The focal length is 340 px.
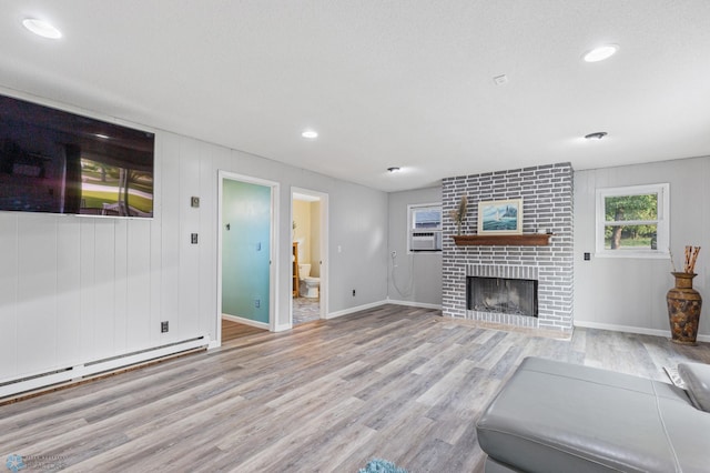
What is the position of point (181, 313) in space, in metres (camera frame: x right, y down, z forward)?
(-1.90, 0.84, 3.68)

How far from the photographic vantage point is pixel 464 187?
5691mm

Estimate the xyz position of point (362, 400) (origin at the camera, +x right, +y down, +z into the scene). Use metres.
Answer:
(0.06, 1.27, 2.62)

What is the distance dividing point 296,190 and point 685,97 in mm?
4271

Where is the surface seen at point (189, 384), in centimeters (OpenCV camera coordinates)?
(-143, 128, 291)

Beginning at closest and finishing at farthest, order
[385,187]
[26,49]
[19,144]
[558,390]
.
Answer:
[558,390]
[26,49]
[19,144]
[385,187]

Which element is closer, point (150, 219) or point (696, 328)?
point (150, 219)

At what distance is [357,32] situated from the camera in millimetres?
1928

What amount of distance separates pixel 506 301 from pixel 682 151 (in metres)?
2.92

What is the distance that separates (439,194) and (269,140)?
382cm

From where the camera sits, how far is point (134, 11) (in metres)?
1.77

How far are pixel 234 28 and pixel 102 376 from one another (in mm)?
3170

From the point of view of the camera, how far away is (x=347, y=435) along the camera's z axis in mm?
2139

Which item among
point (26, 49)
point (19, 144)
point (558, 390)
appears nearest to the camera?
point (558, 390)

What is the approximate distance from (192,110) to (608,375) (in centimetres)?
369

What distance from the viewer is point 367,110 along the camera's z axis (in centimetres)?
302

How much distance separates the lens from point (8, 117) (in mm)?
2473

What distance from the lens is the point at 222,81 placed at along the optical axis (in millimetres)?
2523

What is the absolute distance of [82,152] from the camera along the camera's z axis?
2814 millimetres

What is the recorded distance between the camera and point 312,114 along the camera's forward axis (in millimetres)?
3121

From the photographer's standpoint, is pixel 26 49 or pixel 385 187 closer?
pixel 26 49

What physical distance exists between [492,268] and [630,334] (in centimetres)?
199

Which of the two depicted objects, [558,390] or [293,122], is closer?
[558,390]
